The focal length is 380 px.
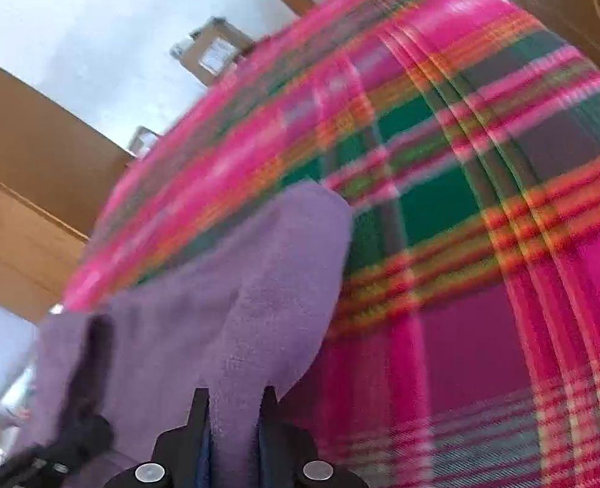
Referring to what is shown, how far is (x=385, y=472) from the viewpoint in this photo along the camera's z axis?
0.108 metres

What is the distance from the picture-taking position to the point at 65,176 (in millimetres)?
1232

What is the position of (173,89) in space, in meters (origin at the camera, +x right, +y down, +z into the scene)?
(-0.482, -0.642, 1.387)

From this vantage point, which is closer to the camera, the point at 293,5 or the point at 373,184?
the point at 373,184

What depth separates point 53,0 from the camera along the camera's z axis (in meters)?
1.017

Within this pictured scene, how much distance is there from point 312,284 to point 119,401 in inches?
6.67

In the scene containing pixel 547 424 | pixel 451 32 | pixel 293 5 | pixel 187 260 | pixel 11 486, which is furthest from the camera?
pixel 293 5

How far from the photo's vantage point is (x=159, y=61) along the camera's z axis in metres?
1.291

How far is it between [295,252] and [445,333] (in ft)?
0.214

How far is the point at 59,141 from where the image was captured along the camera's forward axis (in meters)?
1.277

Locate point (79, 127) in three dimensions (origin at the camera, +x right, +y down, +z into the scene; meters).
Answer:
(-0.930, -0.547, 1.398)

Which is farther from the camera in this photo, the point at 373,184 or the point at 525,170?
the point at 373,184

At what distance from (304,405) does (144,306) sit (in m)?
0.153

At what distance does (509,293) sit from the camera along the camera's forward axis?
0.118 metres

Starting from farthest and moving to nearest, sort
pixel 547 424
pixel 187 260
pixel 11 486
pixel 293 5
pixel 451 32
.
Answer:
pixel 293 5 > pixel 187 260 > pixel 451 32 > pixel 11 486 > pixel 547 424

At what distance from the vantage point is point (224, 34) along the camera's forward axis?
1.145 meters

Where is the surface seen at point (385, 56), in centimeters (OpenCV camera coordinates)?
(7.3, -15.3, 27.6)

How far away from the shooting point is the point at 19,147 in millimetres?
1098

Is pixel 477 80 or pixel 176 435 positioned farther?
pixel 477 80

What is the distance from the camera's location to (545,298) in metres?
0.108

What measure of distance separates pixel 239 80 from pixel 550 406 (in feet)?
1.909

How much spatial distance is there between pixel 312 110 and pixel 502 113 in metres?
0.174

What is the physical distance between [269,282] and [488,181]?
105 millimetres
